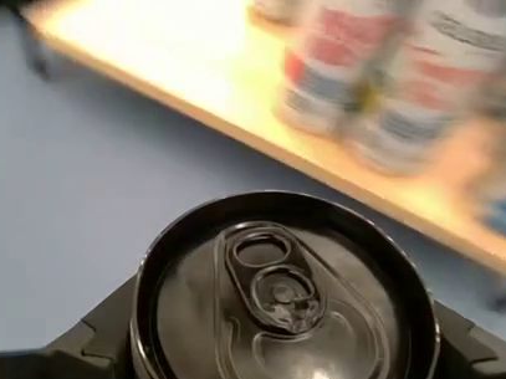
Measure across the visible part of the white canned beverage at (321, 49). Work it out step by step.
Physical size ≈ 4.5 cm
Opposite edges: (297, 36), (364, 74)
Size in pixels = sqrt((364 - 297)^2 + (74 - 36)^2) = 77 px
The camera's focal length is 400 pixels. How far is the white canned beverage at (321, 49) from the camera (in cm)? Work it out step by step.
Depth = focal length * physical size / size in pixels = 400 * 4.5 / 77 = 23.4 cm
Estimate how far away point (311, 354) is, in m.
0.08
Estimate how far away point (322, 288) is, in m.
0.09
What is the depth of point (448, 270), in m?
0.27
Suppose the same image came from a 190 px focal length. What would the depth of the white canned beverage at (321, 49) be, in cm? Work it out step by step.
Depth = focal length * physical size / size in pixels = 190 * 4.5 / 77 = 11.1 cm
